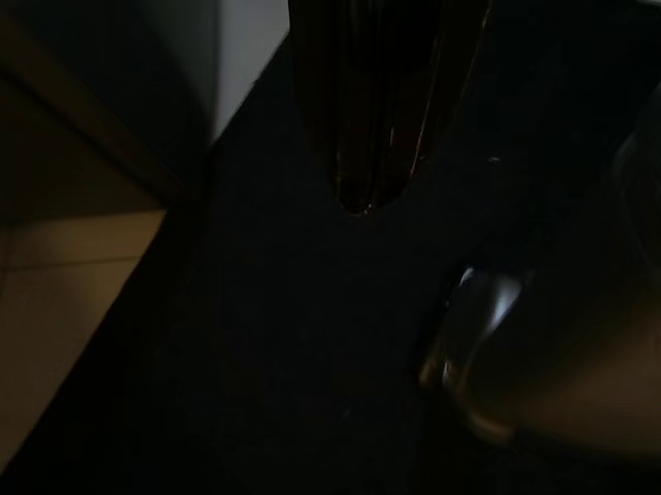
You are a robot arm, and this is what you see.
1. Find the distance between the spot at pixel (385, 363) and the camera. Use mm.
Estimated at 664 mm.
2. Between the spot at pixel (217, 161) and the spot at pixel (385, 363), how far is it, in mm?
Approximately 519 mm.
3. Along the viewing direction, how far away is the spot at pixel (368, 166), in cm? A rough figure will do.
8 cm.
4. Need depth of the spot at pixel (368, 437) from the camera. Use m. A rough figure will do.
Maybe 0.64 m.
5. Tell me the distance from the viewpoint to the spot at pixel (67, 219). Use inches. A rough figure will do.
Roughly 33 in from the viewpoint.
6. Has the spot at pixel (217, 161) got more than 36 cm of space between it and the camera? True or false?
true
